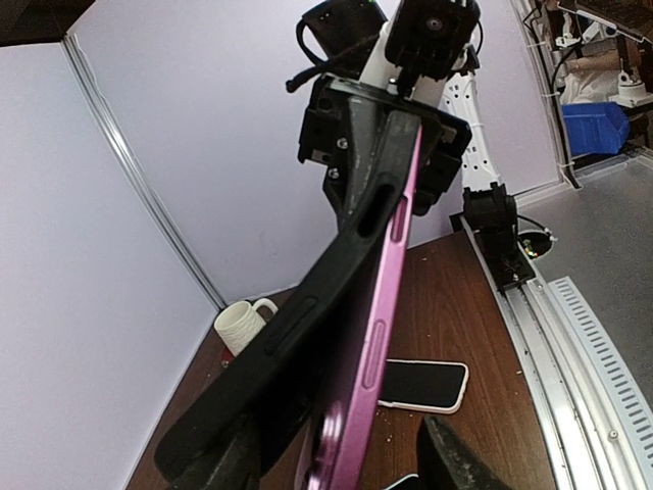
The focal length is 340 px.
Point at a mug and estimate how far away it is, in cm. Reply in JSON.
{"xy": [239, 324], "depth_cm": 64.5}
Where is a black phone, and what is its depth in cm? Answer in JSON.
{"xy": [427, 387], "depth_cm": 42.7}
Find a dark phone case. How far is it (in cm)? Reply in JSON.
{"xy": [259, 385], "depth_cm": 7.9}
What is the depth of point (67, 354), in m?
0.52
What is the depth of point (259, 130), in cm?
74.6
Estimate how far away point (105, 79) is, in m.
0.71
